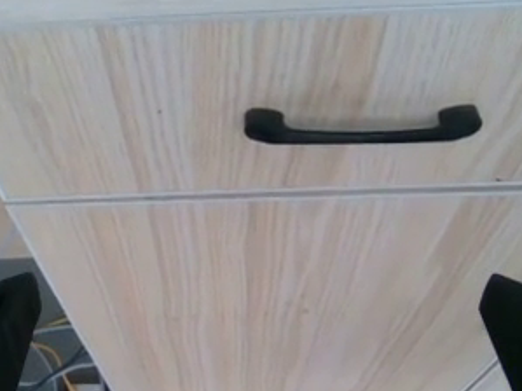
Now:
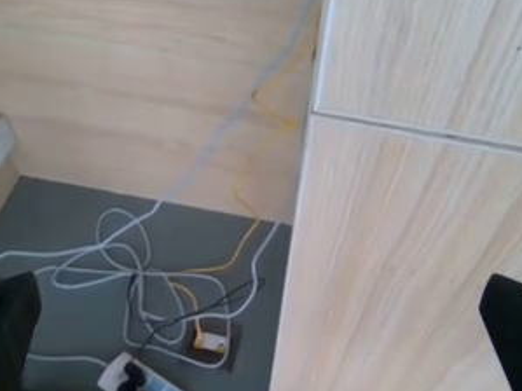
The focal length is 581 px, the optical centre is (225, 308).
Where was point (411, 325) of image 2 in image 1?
[225, 357]
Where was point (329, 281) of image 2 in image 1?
[125, 339]
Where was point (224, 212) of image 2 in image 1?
hidden
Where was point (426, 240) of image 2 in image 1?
[189, 286]
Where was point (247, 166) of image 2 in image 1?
hidden
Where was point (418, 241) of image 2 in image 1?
[182, 289]
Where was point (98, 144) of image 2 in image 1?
out of view
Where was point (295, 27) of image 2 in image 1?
hidden
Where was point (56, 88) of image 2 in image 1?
out of view
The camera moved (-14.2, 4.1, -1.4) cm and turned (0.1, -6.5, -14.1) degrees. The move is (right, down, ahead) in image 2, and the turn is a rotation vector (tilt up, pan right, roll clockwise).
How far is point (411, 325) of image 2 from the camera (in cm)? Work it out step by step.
Same point in image 1: (225, 357)
Lens distortion: small
With the camera's turn undone = (225, 357) rotated by (-0.1, 6.5, 14.1) degrees = (278, 365)
Parallax in x = 278 - 411 = -133 px
Pixels from centre = 278 - 225 = 53 px
Depth = (focal length * move right - pixels from centre * move ahead) / parallax = (581 * (-14.2) - 53 * (-1.4)) / (-133) = (-8250.2 - (-74.2)) / (-133) = -8176 / (-133) = 61.5 cm
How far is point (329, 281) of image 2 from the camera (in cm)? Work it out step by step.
Same point in image 1: (125, 339)
Lens distortion: small
With the camera's turn undone = (125, 339) rotated by (-0.1, 6.5, 14.1) degrees = (187, 323)
Parallax in x = 187 - 329 = -142 px
Pixels from centre = 187 - 225 = -38 px
Depth = (focal length * move right - pixels from centre * move ahead) / parallax = (581 * (-14.2) - (-38) * (-1.4)) / (-142) = (-8250.2 - 53.2) / (-142) = -8303.4 / (-142) = 58.5 cm
